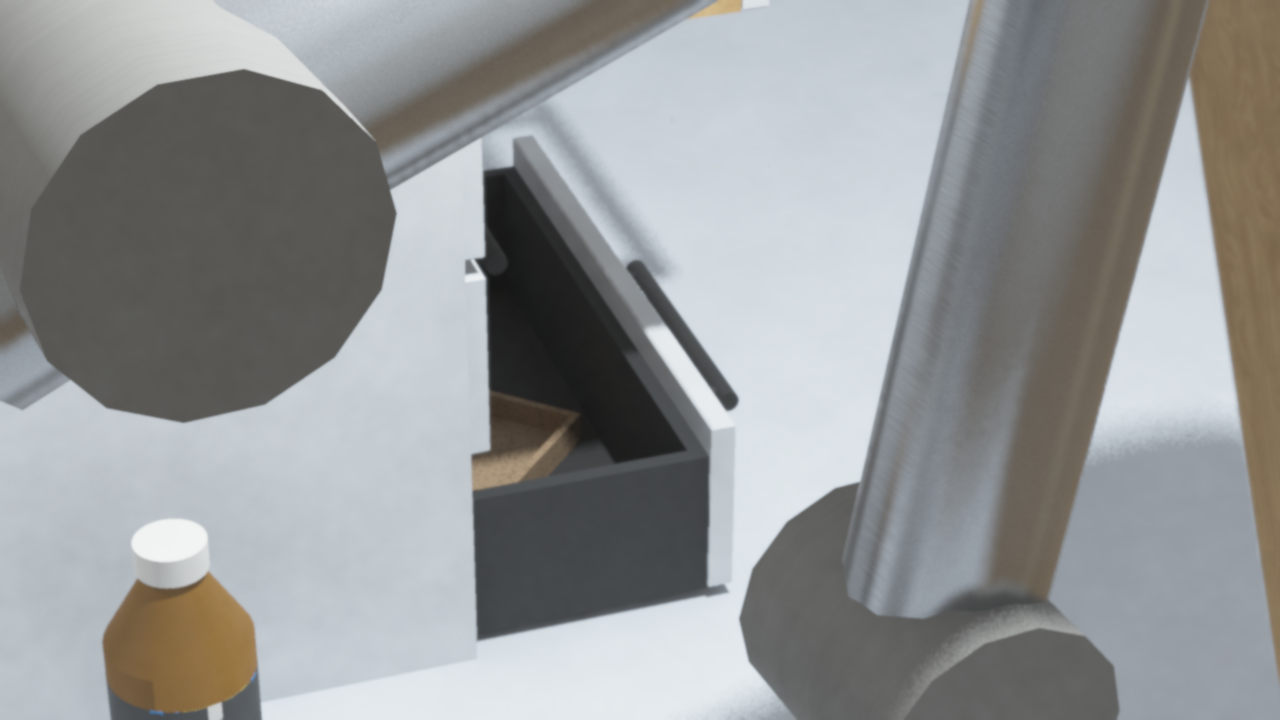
When you look at this photo, can you tell me which of the two, the surface at x=974, y=122 or the surface at x=1241, y=76, is positioned farther away from the camera that took it?
surface at x=1241, y=76
The bottle at x=179, y=636: more than 0.7 meters from the lens or not?
yep
What's farther from the viewpoint: the surface at x=741, y=388 or the surface at x=65, y=475?
surface at x=741, y=388
What distance is the surface at x=693, y=697 from the camera at, in metres? Number only.
1.34
